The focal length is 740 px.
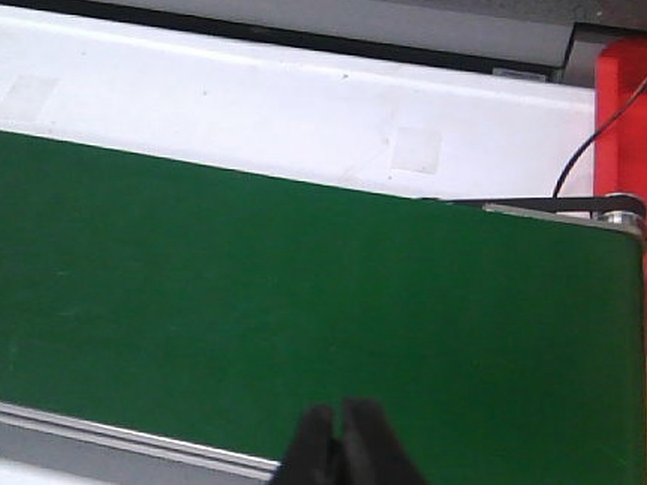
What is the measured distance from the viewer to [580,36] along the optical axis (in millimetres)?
508

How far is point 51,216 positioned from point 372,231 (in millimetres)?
158

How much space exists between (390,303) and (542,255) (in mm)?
78

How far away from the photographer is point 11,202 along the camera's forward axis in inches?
14.73

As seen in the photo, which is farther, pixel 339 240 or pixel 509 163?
pixel 509 163

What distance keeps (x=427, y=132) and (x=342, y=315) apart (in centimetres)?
21.5

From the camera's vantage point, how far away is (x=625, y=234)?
1.163ft

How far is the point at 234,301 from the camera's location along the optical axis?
33.5cm

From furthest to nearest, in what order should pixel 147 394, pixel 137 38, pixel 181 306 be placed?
pixel 137 38, pixel 181 306, pixel 147 394

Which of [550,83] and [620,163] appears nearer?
[620,163]

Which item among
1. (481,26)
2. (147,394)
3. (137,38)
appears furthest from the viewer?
(137,38)

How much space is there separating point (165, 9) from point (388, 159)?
0.22m

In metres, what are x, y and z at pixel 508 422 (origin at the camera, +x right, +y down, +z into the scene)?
(0.075, 0.073, 0.296)

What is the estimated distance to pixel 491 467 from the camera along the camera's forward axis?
0.28 meters

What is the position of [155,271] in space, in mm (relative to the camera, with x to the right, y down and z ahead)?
(-79, 14, 346)

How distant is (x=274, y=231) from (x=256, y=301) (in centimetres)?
4.1

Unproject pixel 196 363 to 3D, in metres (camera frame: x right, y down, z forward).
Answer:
(-0.054, 0.052, 0.316)

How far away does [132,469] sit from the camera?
0.36 meters

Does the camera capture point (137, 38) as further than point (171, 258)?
Yes

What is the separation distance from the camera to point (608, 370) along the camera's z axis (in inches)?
12.19

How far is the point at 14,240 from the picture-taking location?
36.0 centimetres

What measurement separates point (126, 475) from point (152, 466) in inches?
0.52

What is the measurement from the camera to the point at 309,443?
0.321ft
